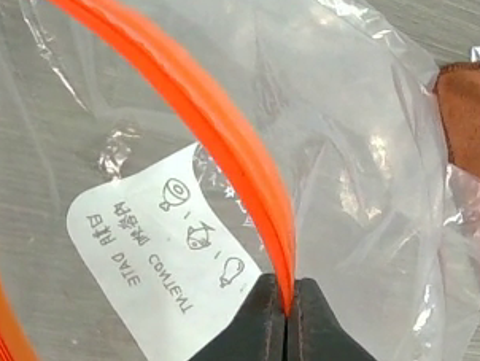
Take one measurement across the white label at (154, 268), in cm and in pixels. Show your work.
Real span ≈ 6.9 cm
Endpoints: (105, 294), (228, 231)
Span in the image = √((228 - 105)² + (294 - 231)²) = 138 px
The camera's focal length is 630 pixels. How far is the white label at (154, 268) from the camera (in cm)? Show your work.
Distance from the camera = focal length · real span / span in the image = 630 · 6.9 / 138 = 31.5 cm
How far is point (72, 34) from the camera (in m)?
0.310
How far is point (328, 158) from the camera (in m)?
0.340
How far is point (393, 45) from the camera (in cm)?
37.2
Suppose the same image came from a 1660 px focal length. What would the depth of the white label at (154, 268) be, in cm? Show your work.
Distance from the camera = focal length · real span / span in the image = 1660 · 6.9 / 138 = 83.0 cm
